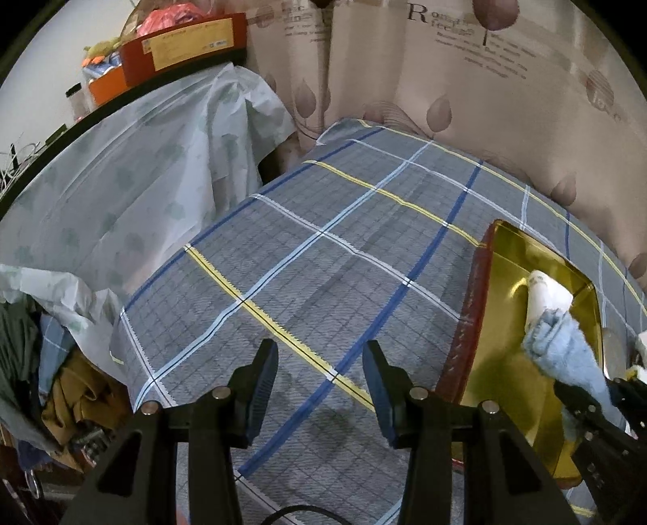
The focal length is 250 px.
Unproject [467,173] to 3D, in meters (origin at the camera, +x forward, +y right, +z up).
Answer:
(0.337, 0.248, 0.175)

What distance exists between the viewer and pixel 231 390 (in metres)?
0.076

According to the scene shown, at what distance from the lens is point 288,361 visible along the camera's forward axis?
7.20 inches

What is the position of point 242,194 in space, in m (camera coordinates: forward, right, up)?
(0.725, -0.243, 0.263)

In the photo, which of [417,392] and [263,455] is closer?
[417,392]

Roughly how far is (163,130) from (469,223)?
66.4 centimetres

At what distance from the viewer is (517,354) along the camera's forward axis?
0.564 ft

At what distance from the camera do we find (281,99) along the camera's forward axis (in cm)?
56.2

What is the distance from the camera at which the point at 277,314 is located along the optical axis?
0.676ft

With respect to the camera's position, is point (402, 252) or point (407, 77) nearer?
point (402, 252)

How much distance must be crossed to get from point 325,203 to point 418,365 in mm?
207

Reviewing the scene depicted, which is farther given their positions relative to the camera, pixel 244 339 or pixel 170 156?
pixel 170 156

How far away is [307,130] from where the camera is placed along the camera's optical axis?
1.569 feet

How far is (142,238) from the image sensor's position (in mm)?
539

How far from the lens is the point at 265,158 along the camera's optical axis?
78.6 centimetres

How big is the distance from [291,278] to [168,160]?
54.2 cm

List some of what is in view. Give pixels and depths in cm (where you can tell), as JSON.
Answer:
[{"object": "white sock", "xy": [546, 295]}, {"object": "tray", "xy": [493, 364], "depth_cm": 17.0}, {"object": "blue sock", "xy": [566, 351]}]

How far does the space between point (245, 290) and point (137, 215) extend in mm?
522
